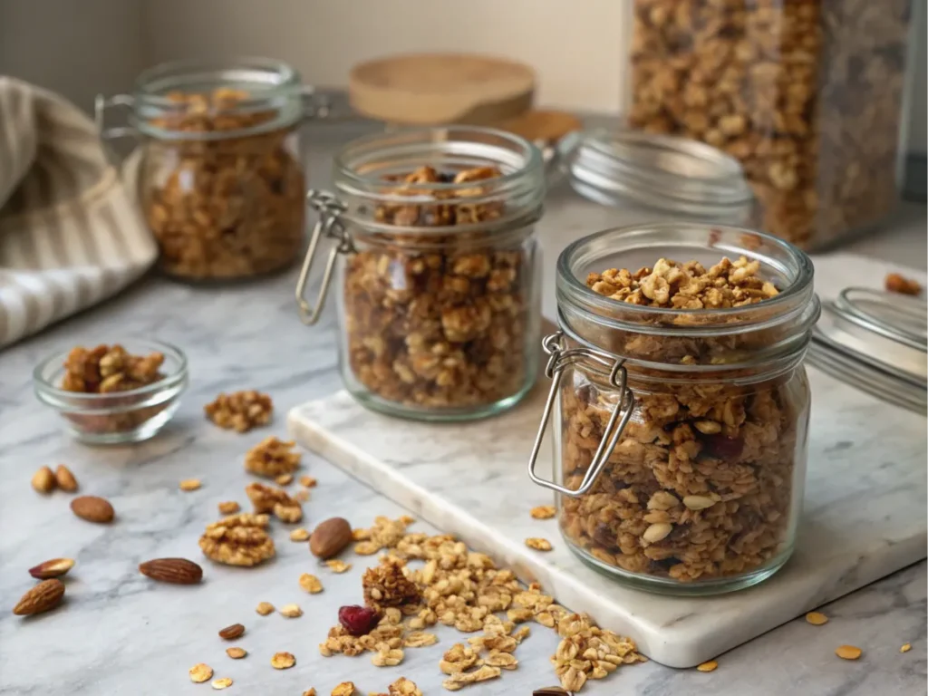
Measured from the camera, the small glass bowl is 81 centimeters away.
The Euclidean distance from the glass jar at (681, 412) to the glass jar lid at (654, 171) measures 32 centimeters.
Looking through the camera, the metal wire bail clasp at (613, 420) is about 66 centimeters away.
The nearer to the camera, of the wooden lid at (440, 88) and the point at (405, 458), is the point at (405, 458).
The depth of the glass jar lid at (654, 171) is 96 centimeters.
